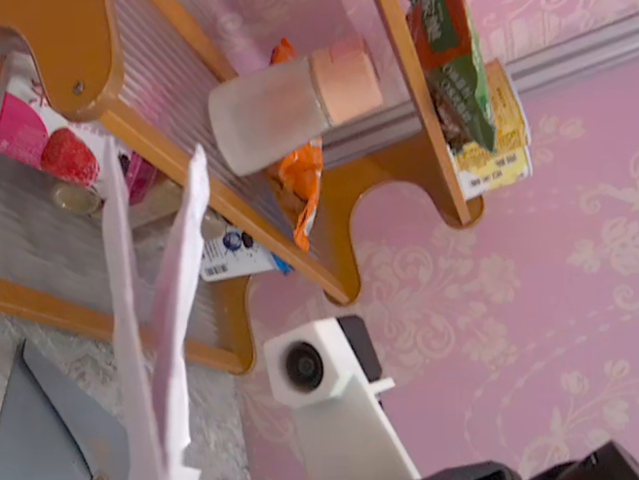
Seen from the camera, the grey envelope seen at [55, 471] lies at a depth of 42 cm.
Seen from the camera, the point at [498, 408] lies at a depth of 77 cm.
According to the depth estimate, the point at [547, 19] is 76 cm from the camera.
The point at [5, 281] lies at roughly 40 cm from the camera.
